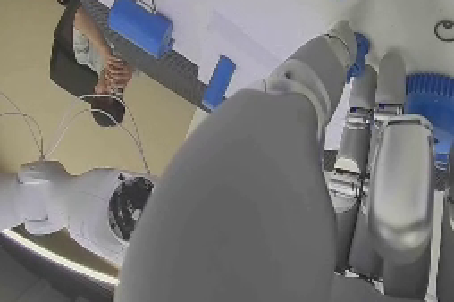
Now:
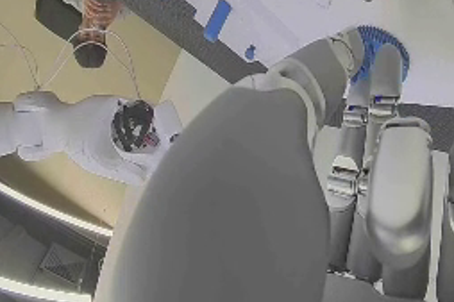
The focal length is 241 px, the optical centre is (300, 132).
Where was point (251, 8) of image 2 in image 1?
[261, 63]
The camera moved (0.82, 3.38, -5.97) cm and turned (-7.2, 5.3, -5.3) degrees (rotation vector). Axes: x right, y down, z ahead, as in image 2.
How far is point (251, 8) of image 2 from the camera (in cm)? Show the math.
In image 1: (261, 63)
Lens distortion: too large to triangulate
Depth by eye: about 23.0 cm
